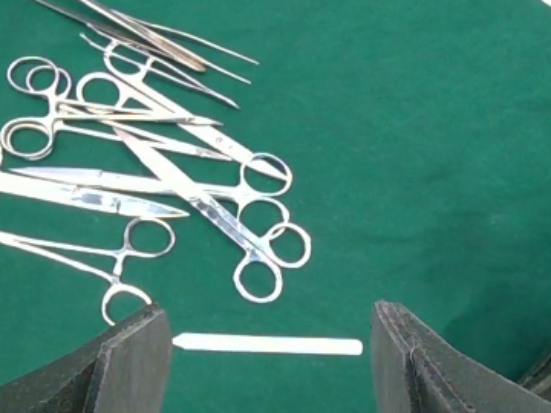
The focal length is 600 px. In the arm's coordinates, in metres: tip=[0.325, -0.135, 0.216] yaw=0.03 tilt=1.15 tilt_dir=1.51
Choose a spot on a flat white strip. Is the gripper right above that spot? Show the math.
Flat white strip: pixel (270, 346)
Spot straight below the gripper: (214, 366)
Offset right in the picture ≈ 0.031 m
Offset up in the picture ≈ 0.011 m
Picture right, in the arm's axes = (cos(yaw), sin(yaw)) = (cos(0.03), sin(0.03)) = (1.000, 0.030)
Picture up, in the arm's axes = (-sin(yaw), cos(yaw)) = (-0.030, 1.000)
Move = offset right × picture right + offset up × picture up = 0.031 × (1.000, 0.030) + 0.011 × (-0.030, 1.000) = (0.031, 0.012) m
New position = tip + move = (0.325, -0.135) + (0.031, 0.012) = (0.356, -0.123) m
Length of the move = √(0.031² + 0.012²) = 0.033 m
Lined up (within 0.02 m)? 0.033 ≥ 0.02, so no
